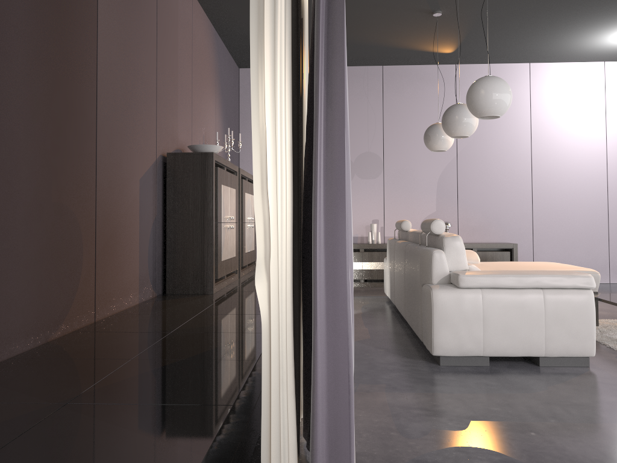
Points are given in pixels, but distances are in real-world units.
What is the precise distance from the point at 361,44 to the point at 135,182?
3.91 meters

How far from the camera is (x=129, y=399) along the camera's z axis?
5.33 ft

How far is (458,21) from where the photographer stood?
5765 millimetres

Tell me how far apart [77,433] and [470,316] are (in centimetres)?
228

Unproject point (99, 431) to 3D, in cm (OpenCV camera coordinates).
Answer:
(-54, 58, 137)

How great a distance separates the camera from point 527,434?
6.88 feet

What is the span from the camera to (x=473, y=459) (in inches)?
74.0

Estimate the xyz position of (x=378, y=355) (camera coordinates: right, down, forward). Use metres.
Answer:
(0.44, 0.94, 3.35)

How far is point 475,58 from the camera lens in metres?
7.09

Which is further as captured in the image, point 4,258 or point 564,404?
point 564,404

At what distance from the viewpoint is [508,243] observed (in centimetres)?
698

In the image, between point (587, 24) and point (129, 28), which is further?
point (587, 24)

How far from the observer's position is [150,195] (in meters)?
3.81

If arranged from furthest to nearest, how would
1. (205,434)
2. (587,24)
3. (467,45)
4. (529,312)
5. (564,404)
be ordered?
(467,45), (587,24), (529,312), (564,404), (205,434)

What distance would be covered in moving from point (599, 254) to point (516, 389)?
535 cm

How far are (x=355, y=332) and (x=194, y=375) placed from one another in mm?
2336

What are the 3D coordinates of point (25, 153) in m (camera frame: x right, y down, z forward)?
(-1.20, -0.22, 2.26)

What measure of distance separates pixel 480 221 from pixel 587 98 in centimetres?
221

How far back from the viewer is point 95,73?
294 centimetres

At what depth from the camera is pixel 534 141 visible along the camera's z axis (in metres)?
7.26

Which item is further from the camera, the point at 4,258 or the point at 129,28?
the point at 129,28

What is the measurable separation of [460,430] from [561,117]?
6.21m

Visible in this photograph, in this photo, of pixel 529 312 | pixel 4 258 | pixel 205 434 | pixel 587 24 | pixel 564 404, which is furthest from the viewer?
pixel 587 24
